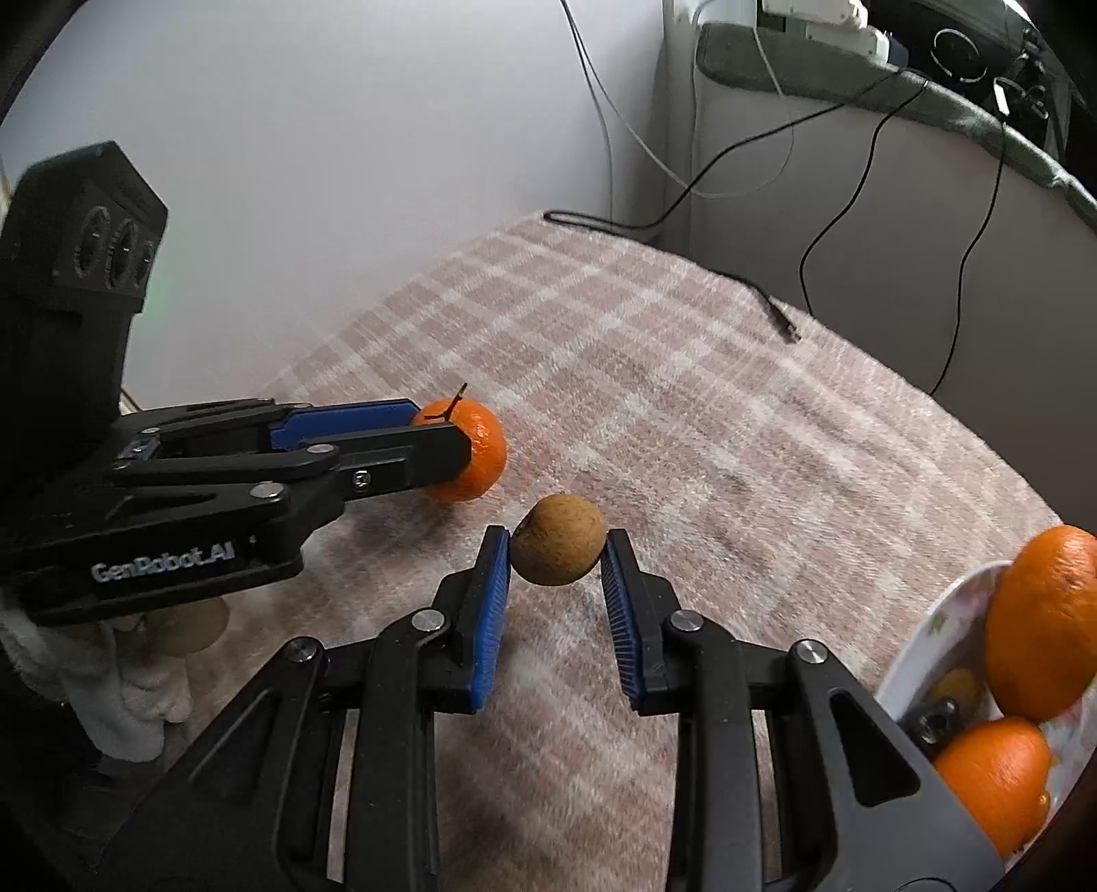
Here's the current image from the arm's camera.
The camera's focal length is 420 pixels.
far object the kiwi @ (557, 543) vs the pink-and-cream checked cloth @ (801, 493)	The pink-and-cream checked cloth
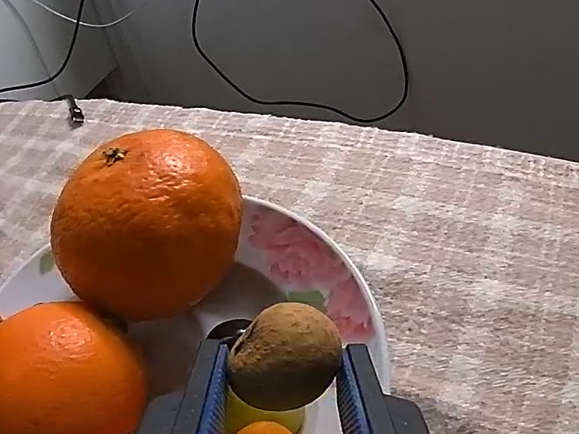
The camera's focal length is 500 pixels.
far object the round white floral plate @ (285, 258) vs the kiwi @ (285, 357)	The round white floral plate
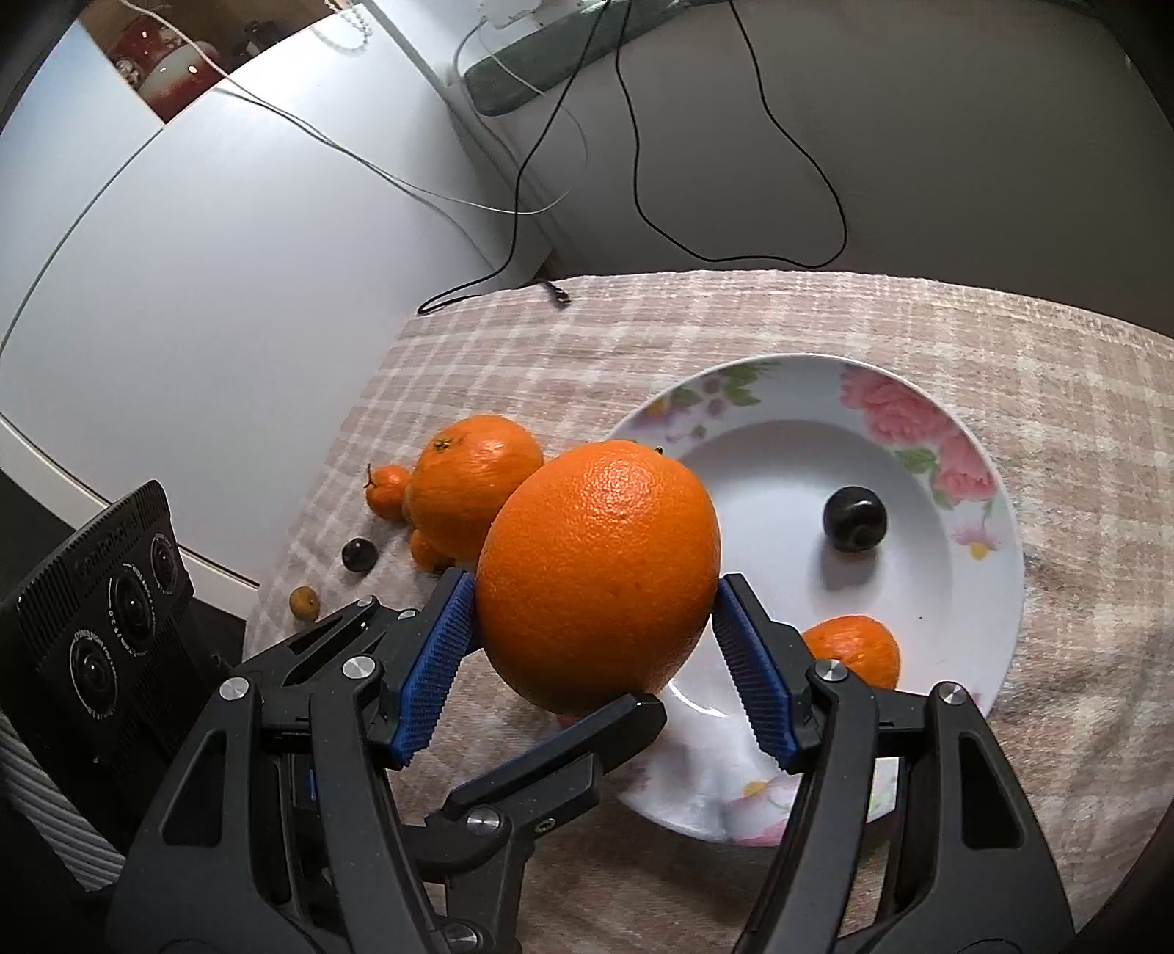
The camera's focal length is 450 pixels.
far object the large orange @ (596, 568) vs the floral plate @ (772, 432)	The floral plate
